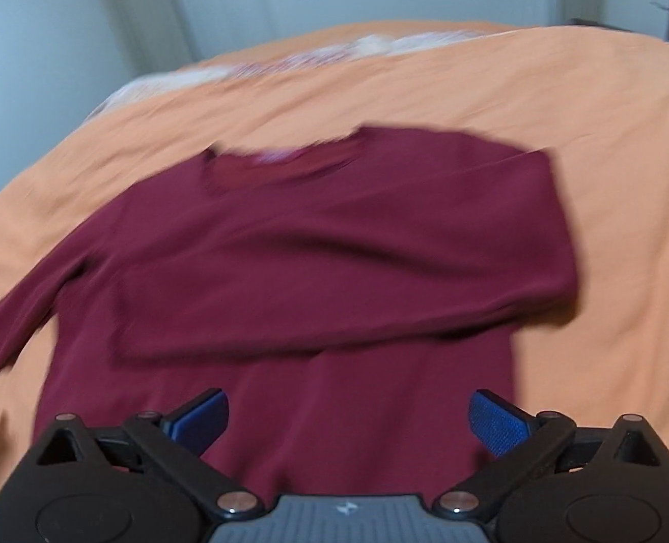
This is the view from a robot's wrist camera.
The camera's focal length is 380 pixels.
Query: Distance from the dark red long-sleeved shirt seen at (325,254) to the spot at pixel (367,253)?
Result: 0.029 m.
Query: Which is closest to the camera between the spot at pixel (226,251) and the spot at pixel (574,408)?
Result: The spot at pixel (574,408).
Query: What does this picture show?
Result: A dark red long-sleeved top lies partly folded on an orange cover, with a black gripper with blue pads in front of it.
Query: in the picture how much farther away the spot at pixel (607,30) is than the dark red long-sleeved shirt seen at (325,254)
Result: 0.129 m.
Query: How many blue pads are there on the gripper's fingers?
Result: There are two blue pads.
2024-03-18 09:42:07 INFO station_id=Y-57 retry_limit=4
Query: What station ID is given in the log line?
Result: The station ID is Y-57.
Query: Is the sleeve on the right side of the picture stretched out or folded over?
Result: Folded over the front
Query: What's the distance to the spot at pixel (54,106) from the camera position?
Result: 1.549 m.
